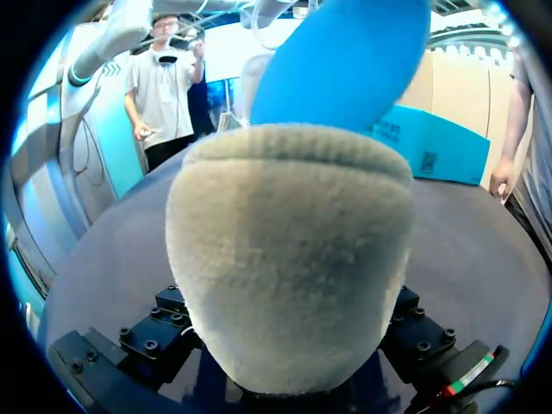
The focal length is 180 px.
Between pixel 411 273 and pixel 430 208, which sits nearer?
pixel 411 273

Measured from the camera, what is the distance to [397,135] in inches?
13.44

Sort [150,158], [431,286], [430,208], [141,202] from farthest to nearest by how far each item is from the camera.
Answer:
[150,158], [141,202], [430,208], [431,286]

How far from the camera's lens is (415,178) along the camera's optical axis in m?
0.303

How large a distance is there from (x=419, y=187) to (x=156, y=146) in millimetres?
1231

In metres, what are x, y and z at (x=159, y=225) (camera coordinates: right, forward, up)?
(-0.176, 0.202, -0.018)

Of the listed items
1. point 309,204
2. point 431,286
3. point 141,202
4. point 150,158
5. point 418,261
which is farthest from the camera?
point 150,158

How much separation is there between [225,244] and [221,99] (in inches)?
84.13

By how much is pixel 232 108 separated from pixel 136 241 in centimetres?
204.1

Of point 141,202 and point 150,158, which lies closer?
point 141,202

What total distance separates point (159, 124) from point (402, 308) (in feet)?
4.078

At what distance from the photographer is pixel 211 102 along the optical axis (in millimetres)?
1635

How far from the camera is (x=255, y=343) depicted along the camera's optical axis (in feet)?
0.134

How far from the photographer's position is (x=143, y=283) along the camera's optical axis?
12.7 centimetres

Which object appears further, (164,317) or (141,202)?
(141,202)

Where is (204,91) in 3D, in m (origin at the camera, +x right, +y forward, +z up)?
(-0.902, 1.496, 1.302)

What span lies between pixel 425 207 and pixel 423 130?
0.159 metres

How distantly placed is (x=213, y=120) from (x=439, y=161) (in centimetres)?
212.5

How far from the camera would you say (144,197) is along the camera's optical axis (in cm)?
27.5

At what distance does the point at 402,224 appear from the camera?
4.0 centimetres

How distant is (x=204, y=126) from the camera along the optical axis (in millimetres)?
1677

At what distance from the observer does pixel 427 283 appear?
0.397ft

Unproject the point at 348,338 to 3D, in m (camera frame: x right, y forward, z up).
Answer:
(0.017, 0.041, -0.037)
